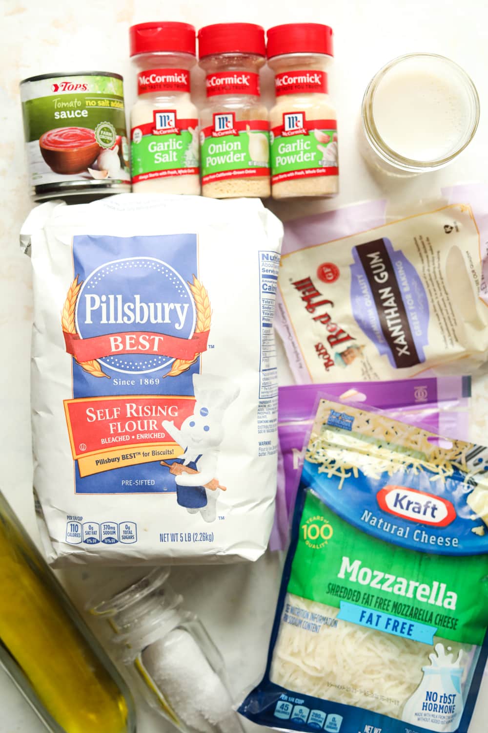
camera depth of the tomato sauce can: 62 centimeters
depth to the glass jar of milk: 66 centimeters
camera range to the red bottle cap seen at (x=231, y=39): 63 centimeters
